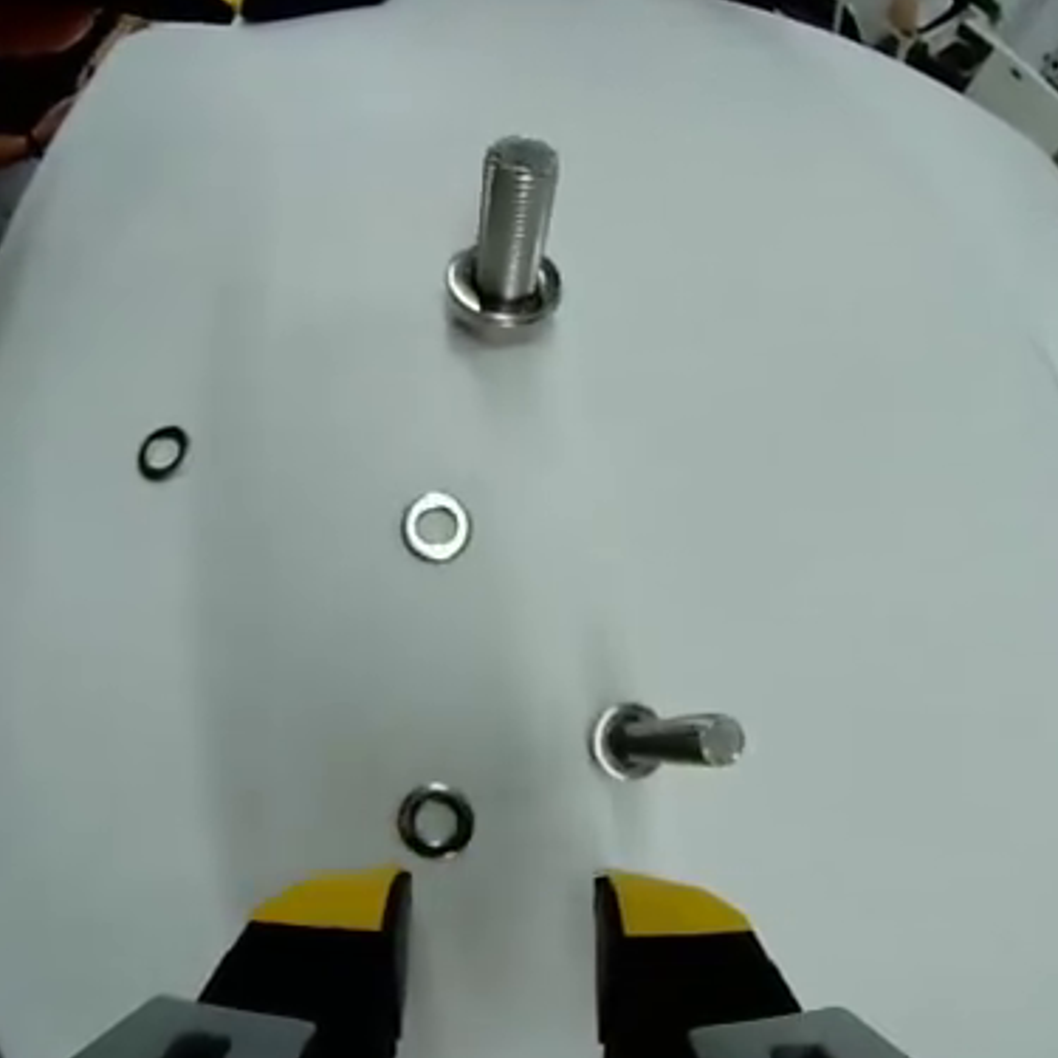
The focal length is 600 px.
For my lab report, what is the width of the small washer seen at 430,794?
18 millimeters

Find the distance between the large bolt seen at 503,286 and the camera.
156 millimeters

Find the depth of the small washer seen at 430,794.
145 millimeters

